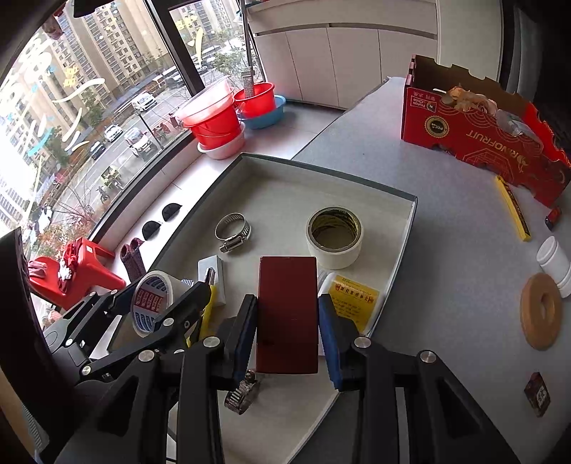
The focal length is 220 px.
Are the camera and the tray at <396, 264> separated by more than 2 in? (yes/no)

yes

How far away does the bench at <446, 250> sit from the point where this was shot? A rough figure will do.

17 cm

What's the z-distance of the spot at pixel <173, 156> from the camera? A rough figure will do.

119 cm

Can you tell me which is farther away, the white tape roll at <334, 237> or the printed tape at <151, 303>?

the white tape roll

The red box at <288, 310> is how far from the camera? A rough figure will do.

11 cm

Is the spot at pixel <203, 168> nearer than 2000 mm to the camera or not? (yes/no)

yes

